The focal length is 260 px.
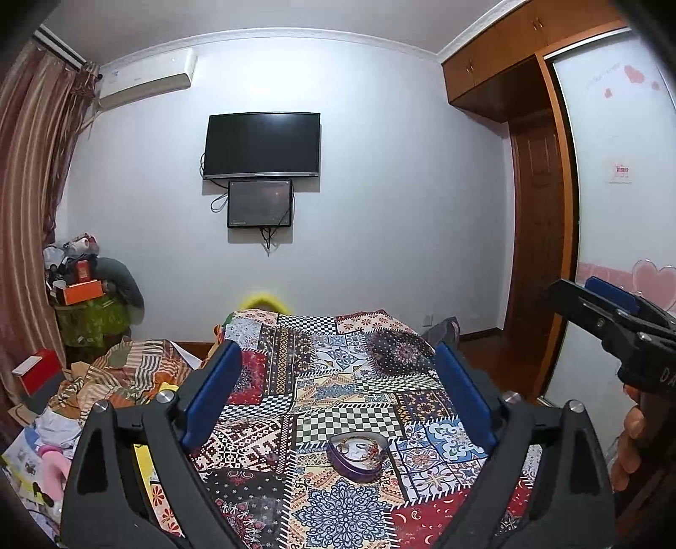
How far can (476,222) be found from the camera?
1.891 m

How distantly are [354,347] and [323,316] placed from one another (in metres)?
0.837

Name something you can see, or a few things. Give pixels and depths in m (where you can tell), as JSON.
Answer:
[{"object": "cluttered green stand", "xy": [91, 313]}, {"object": "TV", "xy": [262, 145], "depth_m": 1.410}, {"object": "patchwork bedspread", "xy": [351, 380], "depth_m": 0.693}, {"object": "purple heart-shaped box", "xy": [357, 458], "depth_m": 0.337}, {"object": "striped curtain", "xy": [30, 210]}]

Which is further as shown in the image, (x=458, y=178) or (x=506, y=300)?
(x=506, y=300)

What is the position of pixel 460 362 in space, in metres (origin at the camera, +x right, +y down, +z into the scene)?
(0.051, 0.038, 0.096)

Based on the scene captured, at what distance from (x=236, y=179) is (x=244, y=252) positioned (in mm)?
463

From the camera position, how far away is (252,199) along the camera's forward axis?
4.770 ft

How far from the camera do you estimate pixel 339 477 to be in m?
0.310

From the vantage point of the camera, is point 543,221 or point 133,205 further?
point 543,221

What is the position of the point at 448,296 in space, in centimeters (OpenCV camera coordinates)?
(87.6, 19.2, 195.3)

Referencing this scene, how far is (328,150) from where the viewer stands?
61.70 inches

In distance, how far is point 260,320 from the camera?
94.0 cm

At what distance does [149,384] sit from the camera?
0.743 m

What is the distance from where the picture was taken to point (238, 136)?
4.479ft

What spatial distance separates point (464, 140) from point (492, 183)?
0.448 m

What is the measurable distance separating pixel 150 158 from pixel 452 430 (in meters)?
2.072

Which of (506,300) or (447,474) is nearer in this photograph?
(447,474)

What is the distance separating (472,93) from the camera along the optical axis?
1.418 meters
